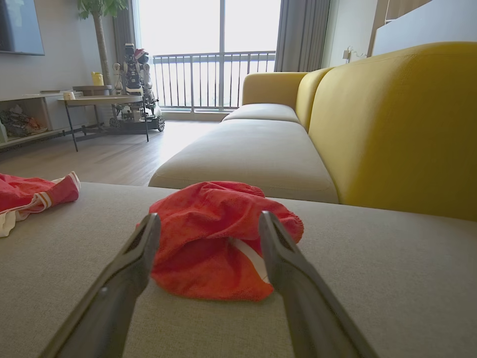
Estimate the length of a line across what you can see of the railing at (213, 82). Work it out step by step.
True size ≈ 77.6 cm
Opposite edges: (212, 53), (214, 109)
Apparent size = √((214 − 212)² + (109 − 53)²) = 56 px
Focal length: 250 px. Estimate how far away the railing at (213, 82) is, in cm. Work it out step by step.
Distance = focal length × true size / apparent size = 250 × 77.6 / 56 = 346.4 cm
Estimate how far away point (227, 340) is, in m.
0.220
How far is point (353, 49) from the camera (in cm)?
173.6
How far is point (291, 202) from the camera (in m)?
0.470
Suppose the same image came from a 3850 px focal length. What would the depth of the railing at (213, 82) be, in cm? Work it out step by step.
Distance = focal length × true size / apparent size = 3850 × 77.6 / 56 = 5335.0 cm
